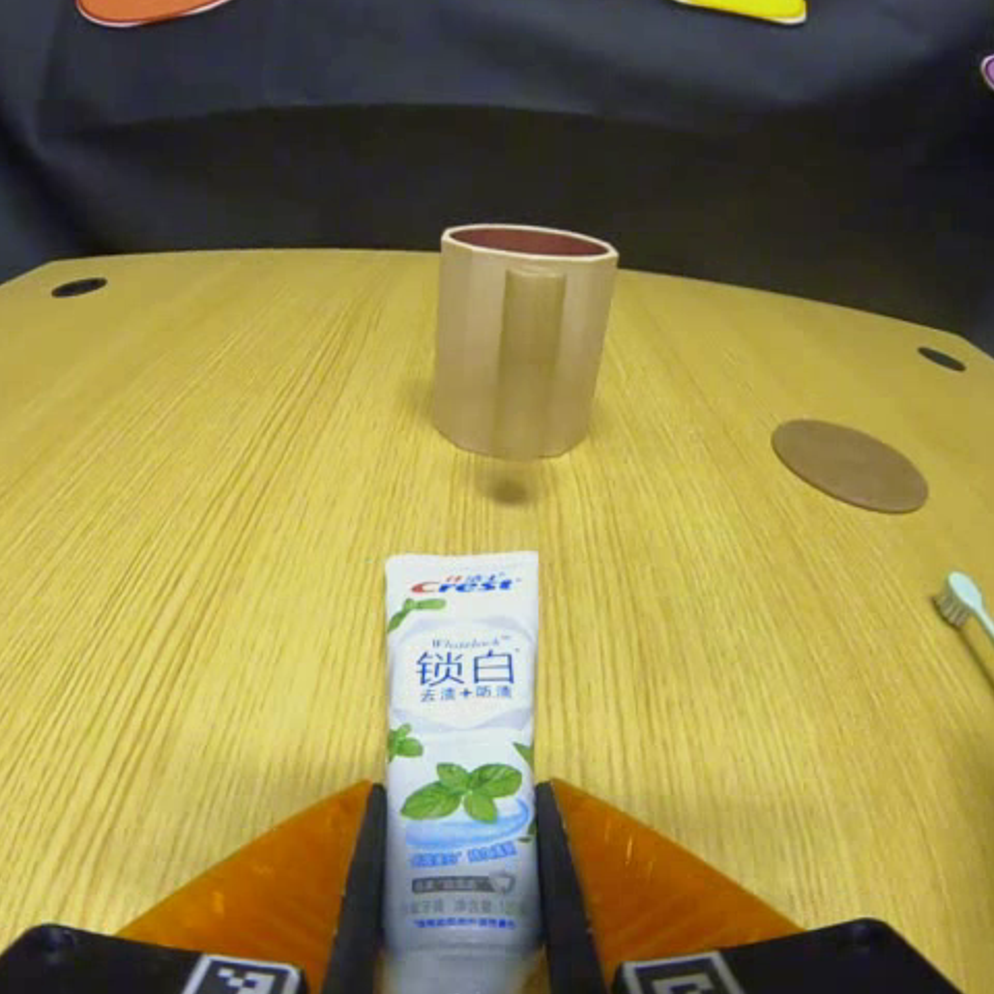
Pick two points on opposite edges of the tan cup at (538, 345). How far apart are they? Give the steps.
Actual span: about 6.9 cm
Opposite edges: (435, 334), (604, 353)
Span in the image = sqrt((604 - 435)^2 + (353 - 334)^2) = 170 px
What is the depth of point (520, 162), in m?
0.501
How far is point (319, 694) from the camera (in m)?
0.164
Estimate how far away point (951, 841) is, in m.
0.126
